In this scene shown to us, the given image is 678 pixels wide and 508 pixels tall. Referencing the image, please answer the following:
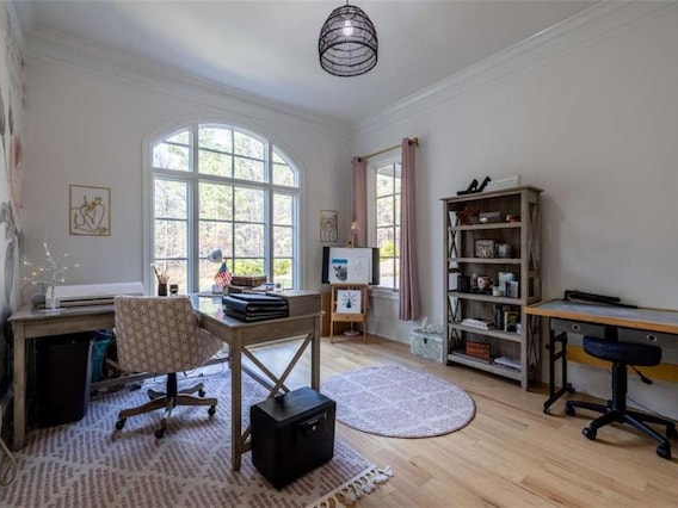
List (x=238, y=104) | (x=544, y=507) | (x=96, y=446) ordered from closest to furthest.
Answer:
1. (x=544, y=507)
2. (x=96, y=446)
3. (x=238, y=104)

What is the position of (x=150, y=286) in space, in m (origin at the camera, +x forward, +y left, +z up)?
(3.38, 1.91, -0.33)

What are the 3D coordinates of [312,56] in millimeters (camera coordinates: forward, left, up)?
(3189, 257, 1870)

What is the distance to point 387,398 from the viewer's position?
8.78ft

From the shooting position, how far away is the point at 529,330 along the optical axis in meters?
2.94

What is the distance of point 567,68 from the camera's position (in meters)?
2.91

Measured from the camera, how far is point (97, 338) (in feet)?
9.16

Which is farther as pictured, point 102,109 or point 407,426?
point 102,109

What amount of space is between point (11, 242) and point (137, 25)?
77.3 inches

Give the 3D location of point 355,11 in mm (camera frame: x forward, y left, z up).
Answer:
(2124, -99, 1527)

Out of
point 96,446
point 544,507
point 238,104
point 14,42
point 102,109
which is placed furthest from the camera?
point 238,104

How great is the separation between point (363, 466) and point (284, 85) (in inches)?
144

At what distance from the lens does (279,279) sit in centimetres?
441

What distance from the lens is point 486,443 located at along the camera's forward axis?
2.09 meters

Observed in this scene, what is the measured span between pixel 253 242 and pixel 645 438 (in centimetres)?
385

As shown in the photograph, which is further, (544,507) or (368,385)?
(368,385)

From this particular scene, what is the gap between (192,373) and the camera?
126 inches

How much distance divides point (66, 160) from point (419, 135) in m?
3.62

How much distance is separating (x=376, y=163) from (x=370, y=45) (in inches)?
98.2

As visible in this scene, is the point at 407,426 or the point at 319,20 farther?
the point at 319,20

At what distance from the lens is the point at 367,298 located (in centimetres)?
446

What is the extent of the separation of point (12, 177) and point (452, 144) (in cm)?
393

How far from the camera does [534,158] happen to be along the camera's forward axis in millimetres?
3132
